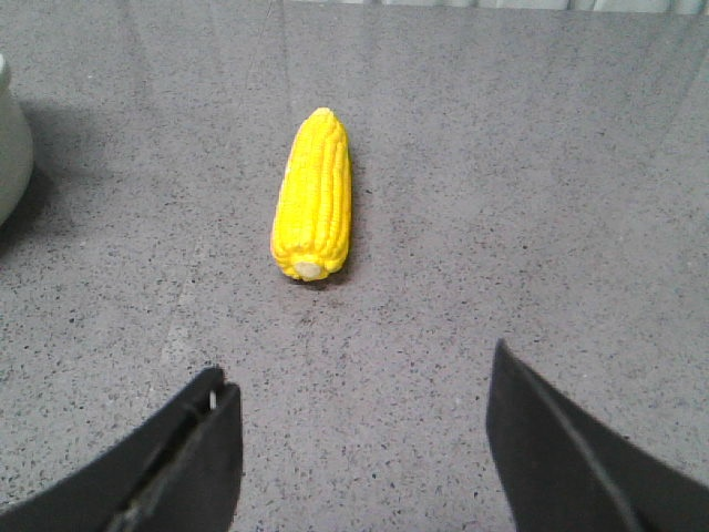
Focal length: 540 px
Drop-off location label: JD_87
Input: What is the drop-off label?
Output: The drop-off label is JD_87.
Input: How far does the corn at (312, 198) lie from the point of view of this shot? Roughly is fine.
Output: about 362 millimetres
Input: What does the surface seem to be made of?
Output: It looks like speckled stone or a stone-like laminate.
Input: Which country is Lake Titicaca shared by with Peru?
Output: Bolivia
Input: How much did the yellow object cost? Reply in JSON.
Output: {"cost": null, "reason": "The price can't be told from the photo."}
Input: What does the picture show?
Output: A yellow ear of corn lies on a speckled grey surface, with dark gripper fingers at the bottom and part of a pale rounded object at the left edge.
